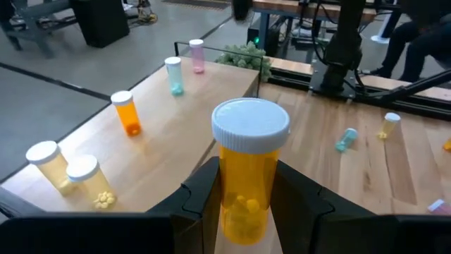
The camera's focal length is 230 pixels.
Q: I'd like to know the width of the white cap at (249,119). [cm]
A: 2.8 cm
